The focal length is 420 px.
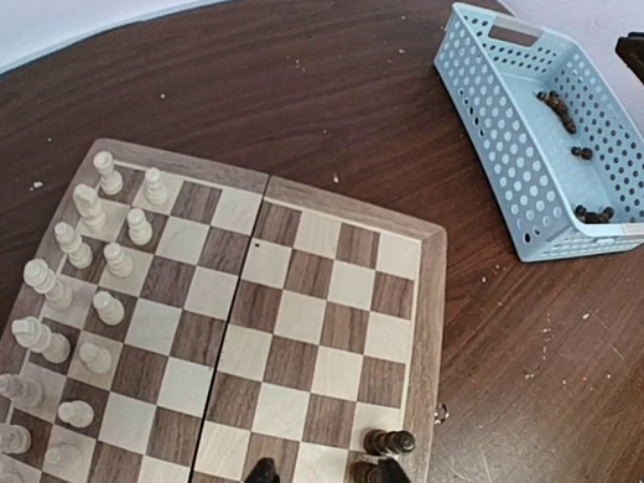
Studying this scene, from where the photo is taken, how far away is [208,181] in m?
0.291

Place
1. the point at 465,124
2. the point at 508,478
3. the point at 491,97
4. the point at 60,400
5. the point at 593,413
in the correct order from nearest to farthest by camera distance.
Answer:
the point at 60,400 < the point at 508,478 < the point at 593,413 < the point at 491,97 < the point at 465,124

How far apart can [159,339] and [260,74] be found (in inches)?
10.86

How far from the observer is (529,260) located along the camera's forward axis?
346 mm

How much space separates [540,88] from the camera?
49.9 cm

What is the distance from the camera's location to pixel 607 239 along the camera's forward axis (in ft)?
1.018

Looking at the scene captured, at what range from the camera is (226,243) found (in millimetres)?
272

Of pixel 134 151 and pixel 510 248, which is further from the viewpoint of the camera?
pixel 510 248

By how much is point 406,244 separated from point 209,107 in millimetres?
213

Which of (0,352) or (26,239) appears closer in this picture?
(0,352)

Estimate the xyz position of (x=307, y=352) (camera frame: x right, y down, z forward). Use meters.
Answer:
(-0.009, 0.068, 0.251)

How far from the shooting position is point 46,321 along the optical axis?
0.726ft

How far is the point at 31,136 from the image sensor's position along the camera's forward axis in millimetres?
305

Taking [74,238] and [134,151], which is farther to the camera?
[134,151]

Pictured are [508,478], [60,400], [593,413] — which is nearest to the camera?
[60,400]

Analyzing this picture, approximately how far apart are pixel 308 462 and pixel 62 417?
0.142 m

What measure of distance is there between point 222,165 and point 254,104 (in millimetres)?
98

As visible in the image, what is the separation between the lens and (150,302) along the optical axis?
243 mm

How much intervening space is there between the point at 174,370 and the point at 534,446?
27.6cm

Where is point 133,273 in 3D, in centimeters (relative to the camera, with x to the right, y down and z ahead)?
(-12.1, 1.9, 24.9)

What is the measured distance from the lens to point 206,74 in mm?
375

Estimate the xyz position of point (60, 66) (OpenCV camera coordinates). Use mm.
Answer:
(-270, -184, 348)

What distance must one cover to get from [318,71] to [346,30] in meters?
0.096
